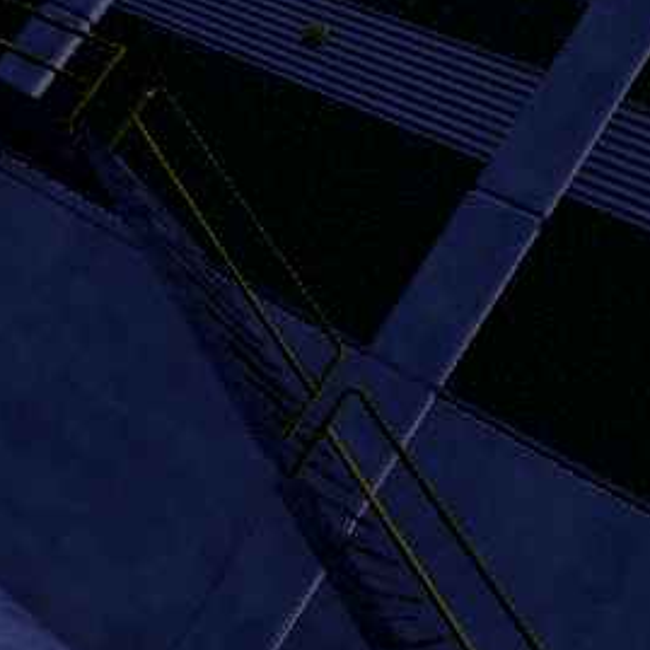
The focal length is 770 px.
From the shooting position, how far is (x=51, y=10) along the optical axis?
12816 mm

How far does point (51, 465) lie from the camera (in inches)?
398

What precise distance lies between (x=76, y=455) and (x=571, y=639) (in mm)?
6412

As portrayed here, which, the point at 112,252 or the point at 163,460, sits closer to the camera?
the point at 163,460

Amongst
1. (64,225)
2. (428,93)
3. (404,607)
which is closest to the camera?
(404,607)

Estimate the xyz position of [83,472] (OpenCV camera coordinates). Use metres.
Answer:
(-3.15, 1.94, 9.95)

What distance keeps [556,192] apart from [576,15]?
2.78m

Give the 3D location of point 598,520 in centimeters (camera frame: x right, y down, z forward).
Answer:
(294, 213, 824)

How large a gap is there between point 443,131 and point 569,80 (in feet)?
5.48

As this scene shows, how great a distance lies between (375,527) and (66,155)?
5249mm

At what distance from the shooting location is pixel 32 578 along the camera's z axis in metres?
9.59

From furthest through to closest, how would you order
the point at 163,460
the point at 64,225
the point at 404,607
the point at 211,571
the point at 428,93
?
the point at 64,225
the point at 428,93
the point at 163,460
the point at 211,571
the point at 404,607

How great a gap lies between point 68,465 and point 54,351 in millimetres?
1666

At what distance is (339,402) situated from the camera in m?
6.65

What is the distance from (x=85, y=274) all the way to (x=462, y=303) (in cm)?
538

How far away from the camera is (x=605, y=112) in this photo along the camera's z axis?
32.0 feet

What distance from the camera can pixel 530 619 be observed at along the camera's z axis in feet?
26.4

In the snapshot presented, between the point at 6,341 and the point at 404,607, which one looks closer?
the point at 404,607

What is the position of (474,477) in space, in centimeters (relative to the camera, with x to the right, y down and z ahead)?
(170, 176, 873)

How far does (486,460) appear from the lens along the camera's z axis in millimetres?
8761

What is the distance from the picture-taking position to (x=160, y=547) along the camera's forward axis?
9338mm

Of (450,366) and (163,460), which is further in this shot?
(163,460)

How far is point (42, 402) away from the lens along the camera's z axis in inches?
413
